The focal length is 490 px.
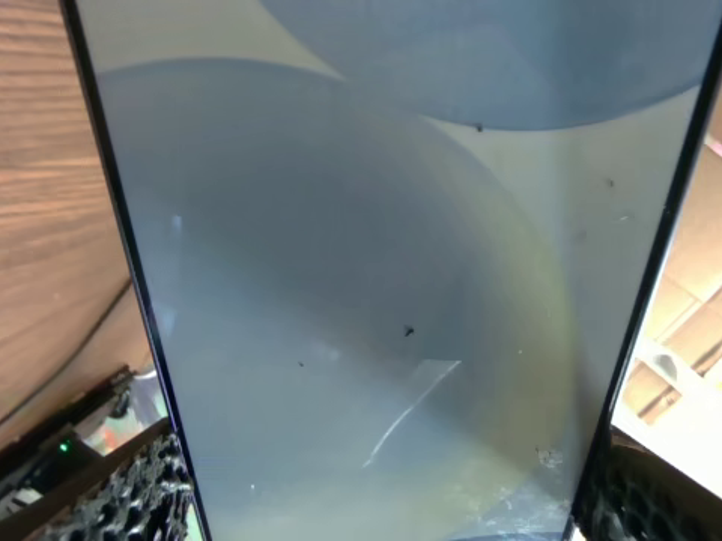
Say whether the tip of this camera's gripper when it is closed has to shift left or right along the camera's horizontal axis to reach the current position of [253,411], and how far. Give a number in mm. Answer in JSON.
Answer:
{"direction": "left", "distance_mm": 23}

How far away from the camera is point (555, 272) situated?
70 mm

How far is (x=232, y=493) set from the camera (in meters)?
0.09

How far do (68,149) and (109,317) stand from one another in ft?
0.89

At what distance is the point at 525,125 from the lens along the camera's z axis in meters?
0.06

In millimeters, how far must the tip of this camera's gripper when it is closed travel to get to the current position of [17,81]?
270

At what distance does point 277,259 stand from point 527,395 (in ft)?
0.15

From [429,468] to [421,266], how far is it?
0.128 feet

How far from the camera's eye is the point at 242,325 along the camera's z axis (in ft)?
0.25

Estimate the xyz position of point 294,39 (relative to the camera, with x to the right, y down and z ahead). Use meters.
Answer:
(-0.008, -0.028, 0.059)

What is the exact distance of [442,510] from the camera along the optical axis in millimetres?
90

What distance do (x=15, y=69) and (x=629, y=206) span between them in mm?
290

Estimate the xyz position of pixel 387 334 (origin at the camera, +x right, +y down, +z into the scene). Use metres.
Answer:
(0.004, 0.010, 0.077)

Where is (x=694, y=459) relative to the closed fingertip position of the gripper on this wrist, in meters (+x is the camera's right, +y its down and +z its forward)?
(0.696, 0.365, 0.878)

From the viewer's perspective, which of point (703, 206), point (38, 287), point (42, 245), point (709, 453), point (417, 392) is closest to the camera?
point (417, 392)

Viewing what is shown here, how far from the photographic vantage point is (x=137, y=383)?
0.74 meters

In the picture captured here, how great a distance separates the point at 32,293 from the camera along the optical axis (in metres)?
0.39

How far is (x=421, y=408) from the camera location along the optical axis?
0.08 m

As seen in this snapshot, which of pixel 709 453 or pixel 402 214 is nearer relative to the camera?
pixel 402 214

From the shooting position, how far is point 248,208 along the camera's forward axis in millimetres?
69

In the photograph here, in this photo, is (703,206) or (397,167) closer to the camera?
(397,167)

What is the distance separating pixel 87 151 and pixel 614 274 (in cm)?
35.3

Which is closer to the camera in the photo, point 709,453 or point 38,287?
point 38,287

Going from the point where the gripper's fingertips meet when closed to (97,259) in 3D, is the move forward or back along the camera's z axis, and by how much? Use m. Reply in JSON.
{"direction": "forward", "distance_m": 0.346}

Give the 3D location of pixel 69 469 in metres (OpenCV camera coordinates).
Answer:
(-0.315, 0.217, 0.549)

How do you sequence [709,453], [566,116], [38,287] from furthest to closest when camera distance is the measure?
[709,453] > [38,287] > [566,116]
